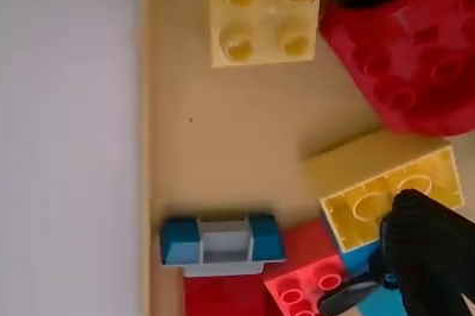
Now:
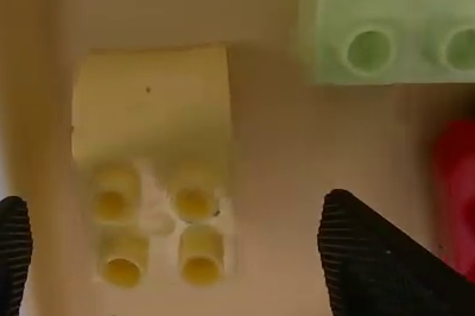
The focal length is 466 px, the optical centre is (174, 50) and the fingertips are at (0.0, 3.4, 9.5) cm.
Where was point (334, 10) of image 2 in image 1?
out of view
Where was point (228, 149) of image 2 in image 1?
out of view
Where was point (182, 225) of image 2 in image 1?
[289, 9]
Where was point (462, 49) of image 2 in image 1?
out of view
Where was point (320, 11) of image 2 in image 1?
out of view
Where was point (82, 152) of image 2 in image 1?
out of view
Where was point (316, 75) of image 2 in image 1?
out of view
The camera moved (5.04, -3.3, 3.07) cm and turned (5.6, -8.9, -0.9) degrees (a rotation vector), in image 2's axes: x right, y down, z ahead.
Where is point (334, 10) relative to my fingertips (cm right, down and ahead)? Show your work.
Match in image 1: out of view, so can't triangulate
Depth ~ 8.0 cm
Right of the camera = (x - centre x) * depth / focal length = (334 - 174) * 8.0 / 466 = 2.7 cm
Down from the camera = (y - centre y) * depth / focal length = (10 - 50) * 8.0 / 466 = -0.7 cm
From the fingertips = (right, down, depth) - fingertips = (2.7, -0.7, 8.0) - (0.0, 3.4, 9.5) = (2.7, -4.1, -1.5) cm
Between the fingers? no
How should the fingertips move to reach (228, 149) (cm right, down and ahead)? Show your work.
Match in image 1: out of view, so can't triangulate
Depth ~ 8.8 cm
Right of the camera = (x - centre x) * depth / focal length = (228 - 174) * 8.8 / 466 = 1.0 cm
Down from the camera = (y - centre y) * depth / focal length = (149 - 50) * 8.8 / 466 = 1.9 cm
From the fingertips = (right, down, depth) - fingertips = (1.0, 1.9, 8.8) - (0.0, 3.4, 9.5) = (1.0, -1.5, -0.7) cm
Between the fingers? maybe
